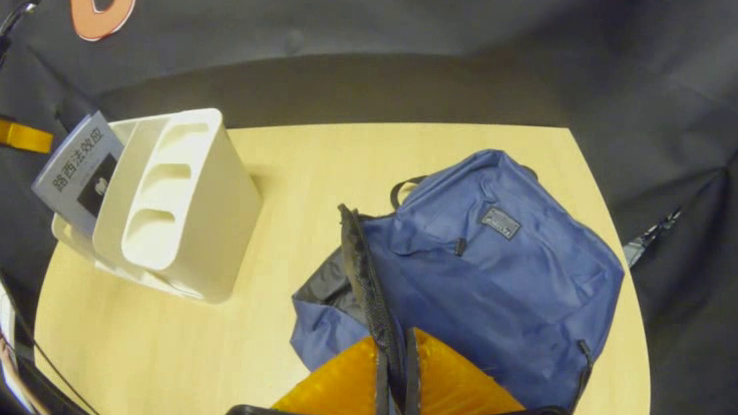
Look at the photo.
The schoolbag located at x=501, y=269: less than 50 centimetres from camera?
Yes.
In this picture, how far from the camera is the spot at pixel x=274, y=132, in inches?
Approximately 25.3 inches.
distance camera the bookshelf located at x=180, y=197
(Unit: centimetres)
Approximately 35.7 centimetres.
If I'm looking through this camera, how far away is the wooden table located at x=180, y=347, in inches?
It's roughly 14.9 inches from the lens.
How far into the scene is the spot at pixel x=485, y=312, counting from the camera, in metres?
About 0.334 metres from the camera.
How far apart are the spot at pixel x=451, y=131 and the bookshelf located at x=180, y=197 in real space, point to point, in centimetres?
That's roughly 46.6 centimetres.
